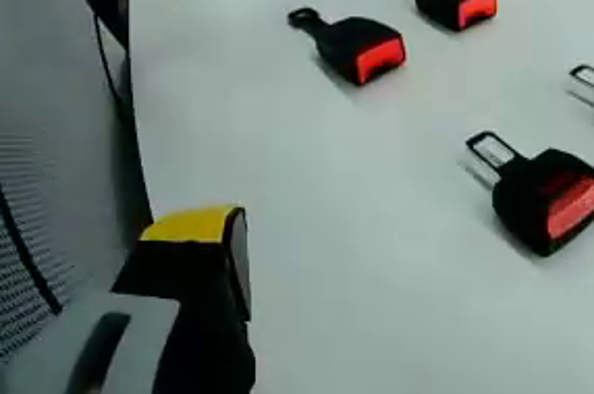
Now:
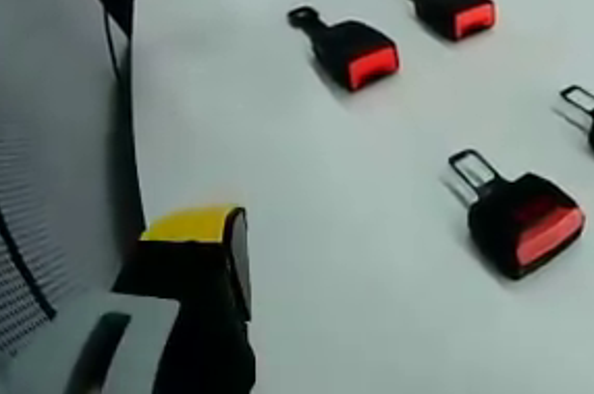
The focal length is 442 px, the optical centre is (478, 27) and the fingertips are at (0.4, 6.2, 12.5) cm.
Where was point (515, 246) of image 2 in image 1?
[544, 221]
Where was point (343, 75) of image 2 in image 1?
[350, 70]
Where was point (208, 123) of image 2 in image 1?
[213, 125]
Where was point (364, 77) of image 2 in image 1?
[372, 70]
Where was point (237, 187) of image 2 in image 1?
[247, 184]
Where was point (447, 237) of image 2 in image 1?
[471, 218]
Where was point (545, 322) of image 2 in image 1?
[573, 295]
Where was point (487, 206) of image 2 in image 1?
[509, 185]
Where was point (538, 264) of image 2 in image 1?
[568, 237]
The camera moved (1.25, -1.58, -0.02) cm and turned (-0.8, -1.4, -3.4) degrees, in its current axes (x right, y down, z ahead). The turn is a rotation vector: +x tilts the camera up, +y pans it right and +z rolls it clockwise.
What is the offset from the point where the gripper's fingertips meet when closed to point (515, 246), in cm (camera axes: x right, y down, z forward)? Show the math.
In image 1: (544, 221)
Lens distortion: too large to triangulate
Depth by eye ≈ 19.7 cm
Right of the camera ≈ 1.8 cm
Down from the camera ≈ 10.8 cm
Offset = (right, down, depth) − fingertips = (1.8, 10.8, 19.7) − (0.4, 6.2, 12.5) = (1.4, 4.6, 7.2) cm
Between the fingers? no
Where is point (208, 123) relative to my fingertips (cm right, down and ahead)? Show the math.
In image 1: (213, 125)
Lens distortion: too large to triangulate
Depth by eye ≈ 28.8 cm
Right of the camera ≈ -20.8 cm
Down from the camera ≈ 7.4 cm
Offset = (right, down, depth) − fingertips = (-20.8, 7.4, 28.8) − (0.4, 6.2, 12.5) = (-21.2, 1.2, 16.3) cm
Between the fingers? no
